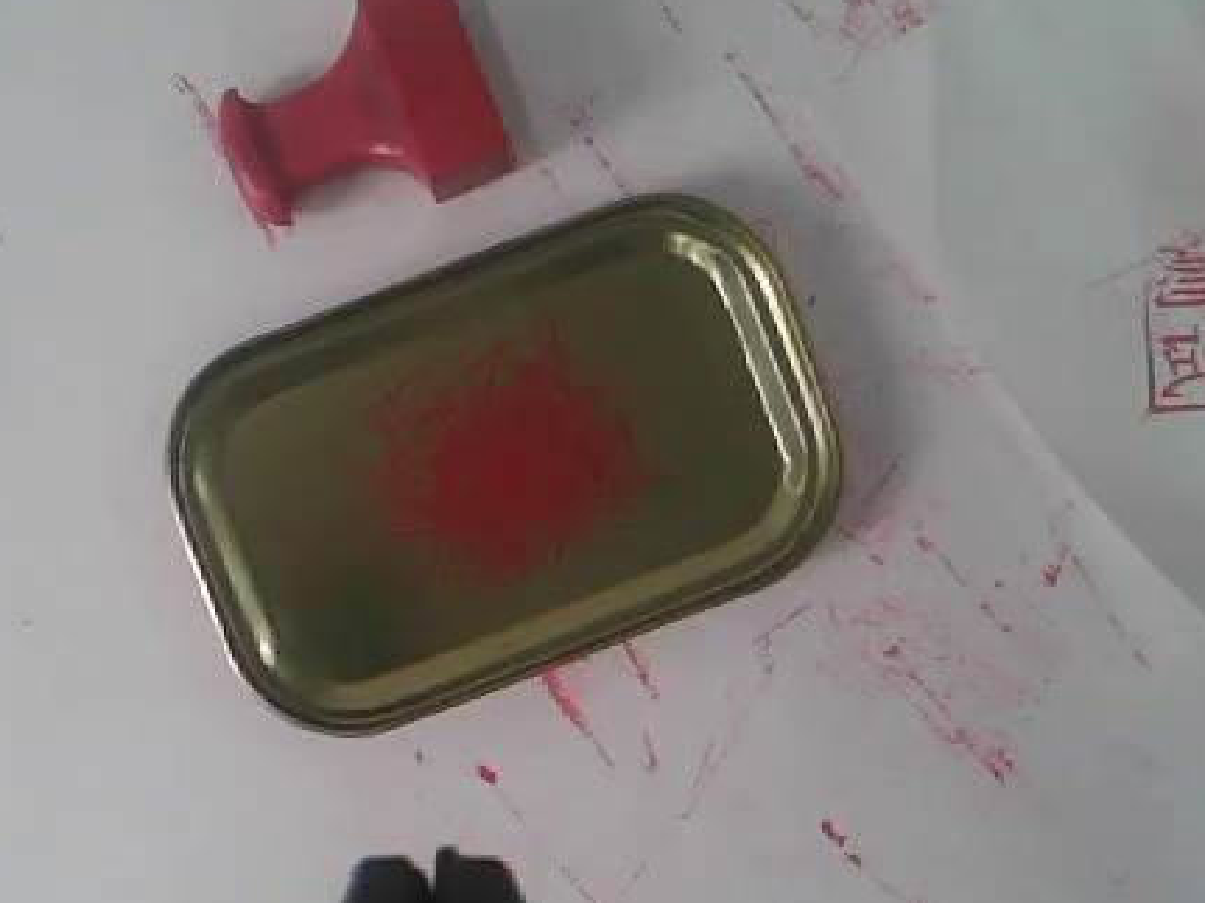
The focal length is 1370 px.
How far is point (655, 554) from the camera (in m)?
0.295
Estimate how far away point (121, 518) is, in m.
0.290
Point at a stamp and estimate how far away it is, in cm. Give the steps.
Location: (373, 110)
Edges: (227, 161), (479, 60)
Size in pixels = √((479 − 227)² + (161 − 60)²) = 271 px
Actual size ≈ 5.5 cm
Distance = focal length × actual size / size in pixels = 1370 × 5.5 / 271 = 27.8 cm
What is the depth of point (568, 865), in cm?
29.5
